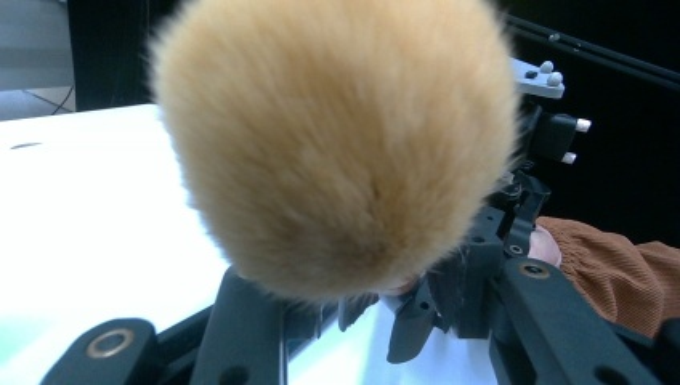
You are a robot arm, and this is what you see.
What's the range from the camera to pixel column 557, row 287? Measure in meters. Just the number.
0.066
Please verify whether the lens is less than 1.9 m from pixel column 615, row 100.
yep
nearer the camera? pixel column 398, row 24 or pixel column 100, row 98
pixel column 398, row 24
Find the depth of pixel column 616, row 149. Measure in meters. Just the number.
0.884
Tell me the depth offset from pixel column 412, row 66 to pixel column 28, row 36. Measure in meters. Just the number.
1.203
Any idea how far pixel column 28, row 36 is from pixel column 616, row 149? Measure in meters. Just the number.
1.926
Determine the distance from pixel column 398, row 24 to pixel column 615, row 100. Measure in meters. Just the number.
1.072
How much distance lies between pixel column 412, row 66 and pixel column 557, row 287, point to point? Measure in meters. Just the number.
0.051
